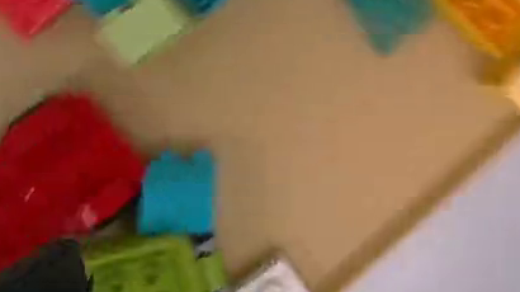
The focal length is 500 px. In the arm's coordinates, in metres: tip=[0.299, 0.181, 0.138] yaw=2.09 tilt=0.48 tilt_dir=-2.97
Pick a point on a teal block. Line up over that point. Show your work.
Teal block: at (391, 8)
Going straight down, the gripper lands at: (269, 144)
Error right in the image ≈ 0.061 m
Error up in the image ≈ 0.071 m
Image right, in the arm's axes = (cos(yaw), sin(yaw)) = (cos(2.09), sin(2.09)) = (-0.496, 0.868)
Image up, in the arm's axes = (-sin(yaw), cos(yaw)) = (-0.868, -0.496)
Move = error right × image right + error up × image up = 0.061 × (-0.496, 0.868) + 0.071 × (-0.868, -0.496) = (-0.092, 0.018) m
New position = tip + move = (0.299, 0.181) + (-0.092, 0.018) = (0.207, 0.199) m
Distance to move = √((-0.092)² + 0.018²) = 0.094 m
Lined up already (within 0.02 m)? 0.094 ≥ 0.02, so no
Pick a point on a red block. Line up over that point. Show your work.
Red block: at (61, 173)
Going straight down, the gripper lands at: (269, 144)
Error right in the image ≈ -0.095 m
Error up in the image ≈ -0.007 m
Image right, in the arm's axes = (cos(yaw), sin(yaw)) = (cos(2.09), sin(2.09)) = (-0.496, 0.868)
Image up, in the arm's axes = (-sin(yaw), cos(yaw)) = (-0.868, -0.496)
Move = error right × image right + error up × image up = -0.095 × (-0.496, 0.868) + (-0.007) × (-0.868, -0.496) = (0.053, -0.079) m
New position = tip + move = (0.299, 0.181) + (0.053, -0.079) = (0.352, 0.102) m
Distance to move = √(0.053² + (-0.079)²) = 0.095 m
Lined up already (within 0.02 m)? 0.095 ≥ 0.02, so no
